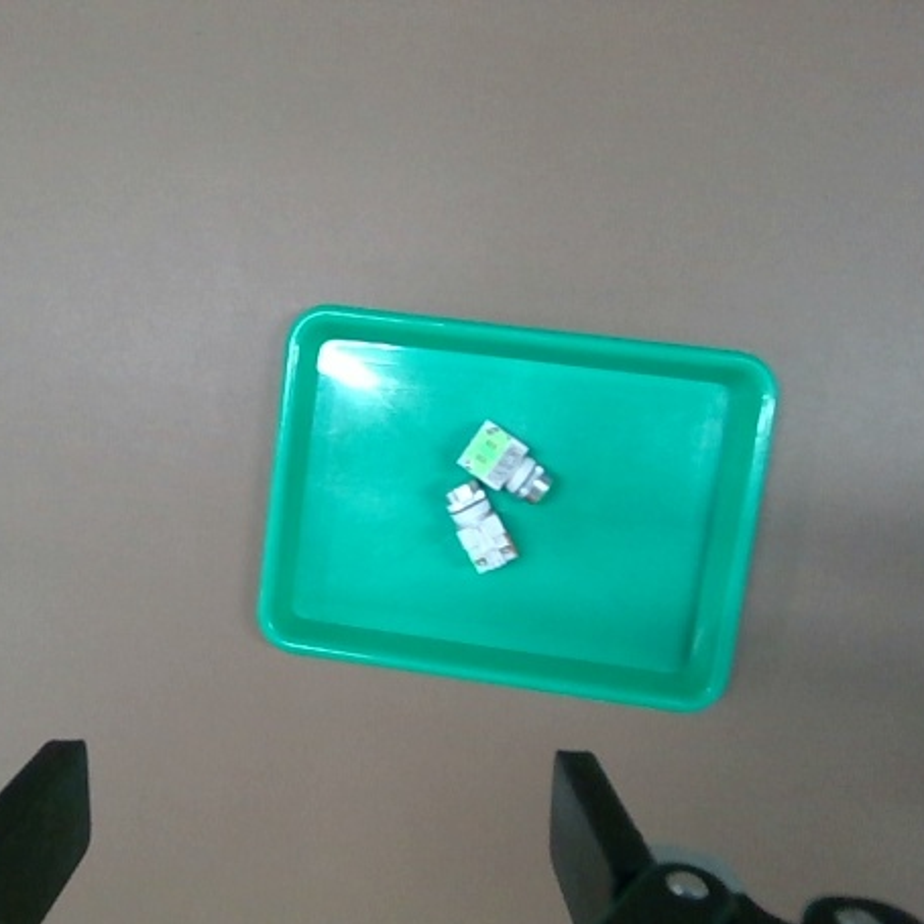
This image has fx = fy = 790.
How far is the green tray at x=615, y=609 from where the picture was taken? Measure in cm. It's roughly 57.5 centimeters from the lens.
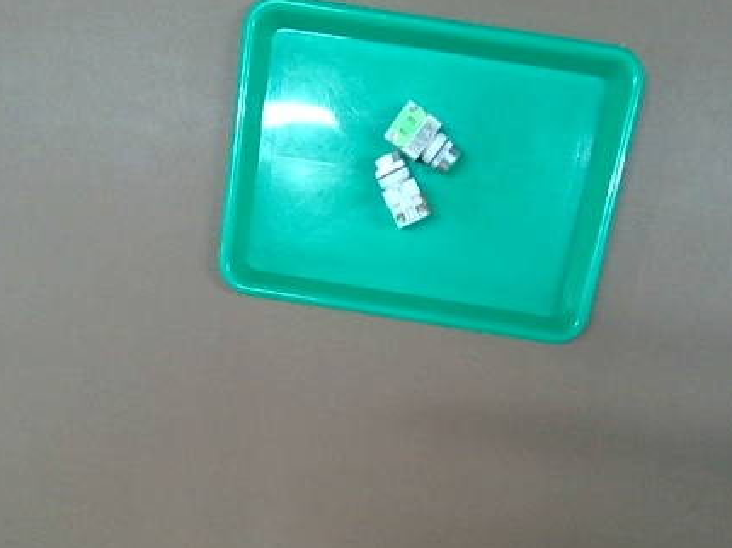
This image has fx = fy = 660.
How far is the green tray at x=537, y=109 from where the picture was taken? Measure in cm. It's roughly 57.3 centimeters from the lens.
